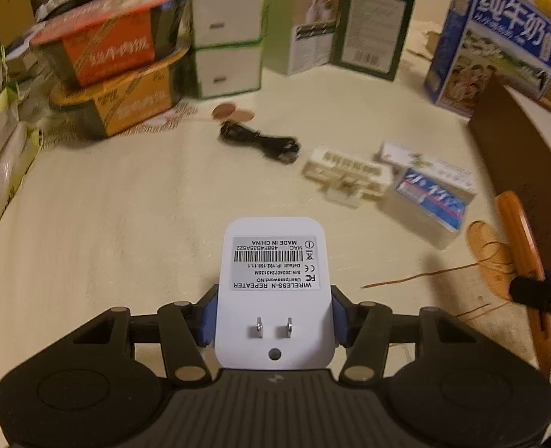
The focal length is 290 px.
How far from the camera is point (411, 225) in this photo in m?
0.267

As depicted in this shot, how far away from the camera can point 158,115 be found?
0.362 meters

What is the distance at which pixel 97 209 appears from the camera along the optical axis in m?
0.263

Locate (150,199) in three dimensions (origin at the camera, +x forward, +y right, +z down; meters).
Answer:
(0.275, -0.127, -0.025)

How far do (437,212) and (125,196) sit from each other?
316 mm

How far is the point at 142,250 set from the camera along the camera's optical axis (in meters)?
0.240

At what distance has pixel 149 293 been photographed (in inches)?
8.53

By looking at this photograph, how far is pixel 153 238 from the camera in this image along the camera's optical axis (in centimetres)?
24.8

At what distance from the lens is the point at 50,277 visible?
21.2 centimetres

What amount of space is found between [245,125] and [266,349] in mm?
296

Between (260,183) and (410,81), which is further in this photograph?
(410,81)

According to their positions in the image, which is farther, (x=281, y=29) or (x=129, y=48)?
(x=281, y=29)

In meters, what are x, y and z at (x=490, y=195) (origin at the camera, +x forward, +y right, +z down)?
(0.314, 0.295, -0.037)

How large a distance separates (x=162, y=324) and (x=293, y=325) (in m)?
0.062

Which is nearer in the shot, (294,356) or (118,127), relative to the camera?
(294,356)

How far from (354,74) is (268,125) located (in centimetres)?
25.4

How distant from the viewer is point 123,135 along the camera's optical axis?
0.335m
